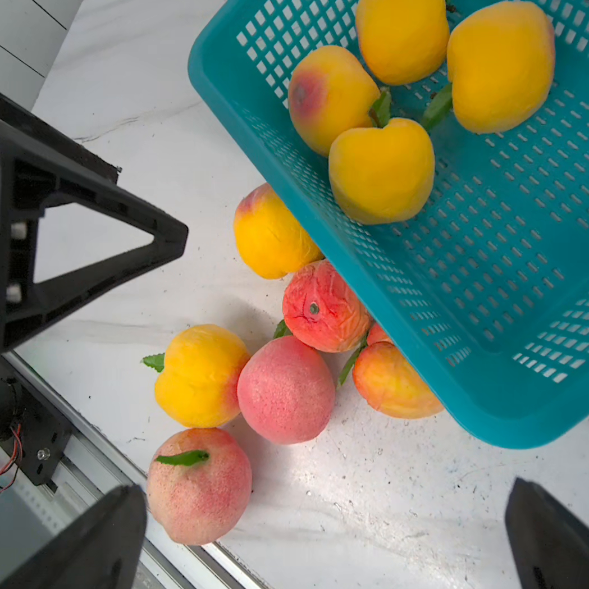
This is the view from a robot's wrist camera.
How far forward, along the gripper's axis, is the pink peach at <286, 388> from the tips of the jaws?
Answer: Roughly 14.6 cm.
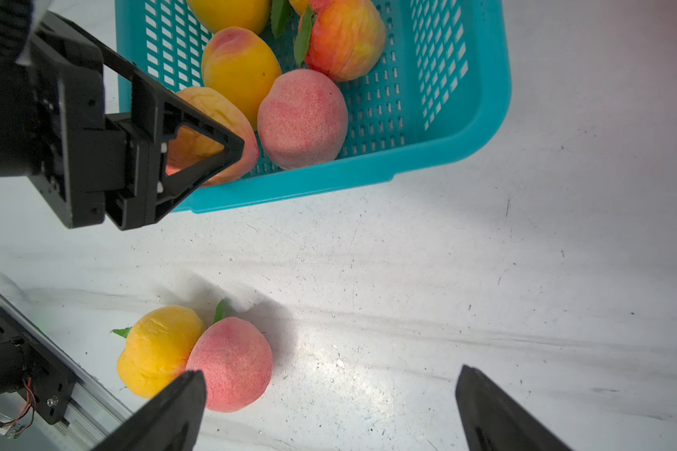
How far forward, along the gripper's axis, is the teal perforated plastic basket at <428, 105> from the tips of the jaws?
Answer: Roughly 18.2 cm.
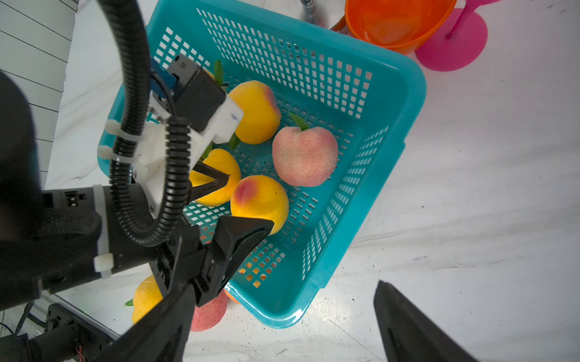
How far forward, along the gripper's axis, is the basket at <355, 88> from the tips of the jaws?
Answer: Roughly 17.8 cm.
